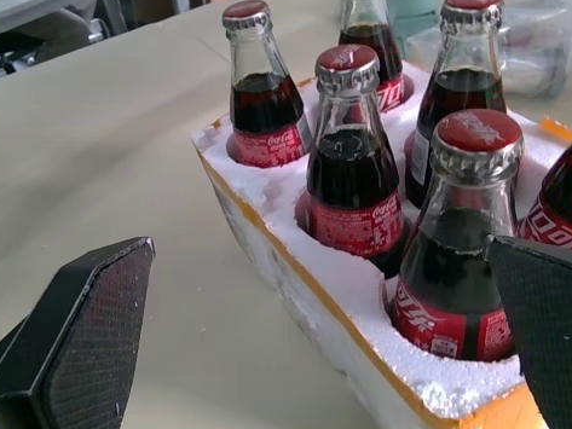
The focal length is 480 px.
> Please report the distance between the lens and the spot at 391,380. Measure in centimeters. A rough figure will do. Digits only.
19
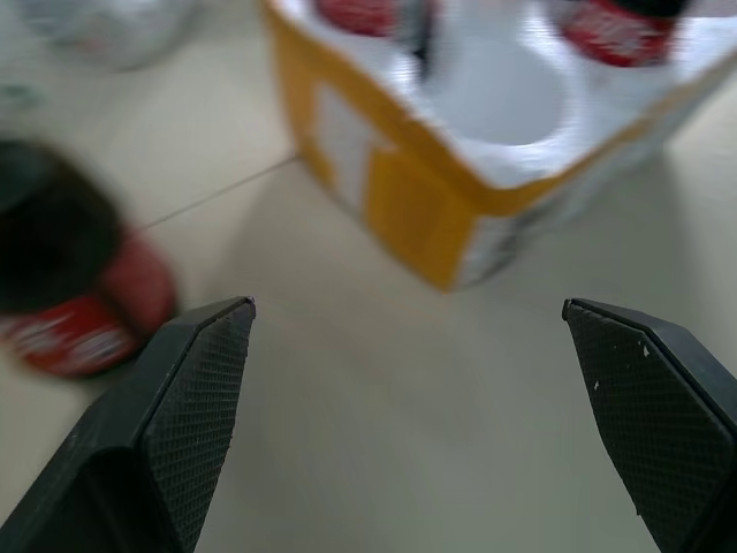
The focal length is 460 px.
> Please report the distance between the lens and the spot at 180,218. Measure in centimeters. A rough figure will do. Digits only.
26
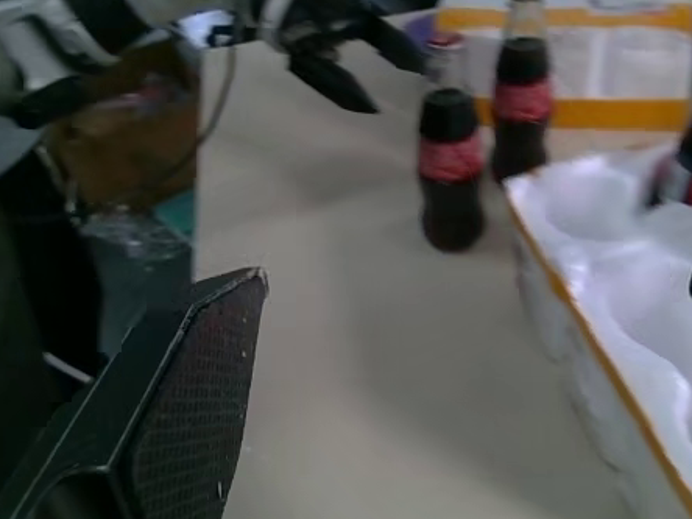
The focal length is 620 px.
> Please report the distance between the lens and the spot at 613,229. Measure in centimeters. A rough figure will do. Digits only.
38
